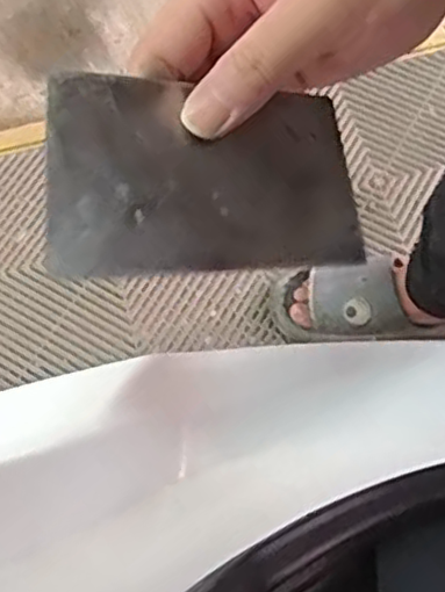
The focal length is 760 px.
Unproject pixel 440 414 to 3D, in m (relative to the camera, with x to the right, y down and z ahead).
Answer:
(0.094, 0.052, 0.336)

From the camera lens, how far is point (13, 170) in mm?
1151

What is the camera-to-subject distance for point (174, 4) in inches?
10.88

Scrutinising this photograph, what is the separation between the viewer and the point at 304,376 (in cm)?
34.9

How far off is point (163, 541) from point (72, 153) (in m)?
0.134

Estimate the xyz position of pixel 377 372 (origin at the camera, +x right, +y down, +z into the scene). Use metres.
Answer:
(0.070, 0.035, 0.353)

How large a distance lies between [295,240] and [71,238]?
0.090m

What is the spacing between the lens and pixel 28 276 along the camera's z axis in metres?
1.065

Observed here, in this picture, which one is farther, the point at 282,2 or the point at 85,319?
the point at 85,319

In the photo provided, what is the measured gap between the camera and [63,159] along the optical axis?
0.247 metres

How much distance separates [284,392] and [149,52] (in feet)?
0.514

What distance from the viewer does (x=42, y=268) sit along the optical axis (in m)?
1.068

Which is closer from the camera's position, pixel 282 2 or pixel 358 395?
pixel 282 2

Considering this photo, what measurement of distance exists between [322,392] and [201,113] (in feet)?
0.454

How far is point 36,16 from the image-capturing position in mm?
1298

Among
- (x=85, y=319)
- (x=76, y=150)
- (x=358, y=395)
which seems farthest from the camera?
(x=85, y=319)

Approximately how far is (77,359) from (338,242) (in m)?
0.758

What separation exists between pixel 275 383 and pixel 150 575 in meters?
0.131

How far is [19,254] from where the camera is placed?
108.0 centimetres

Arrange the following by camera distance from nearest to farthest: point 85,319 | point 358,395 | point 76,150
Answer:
point 76,150 < point 358,395 < point 85,319

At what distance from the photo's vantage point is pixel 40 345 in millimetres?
1017

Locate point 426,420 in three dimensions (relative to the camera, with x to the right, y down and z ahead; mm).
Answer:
(88, 54, 334)
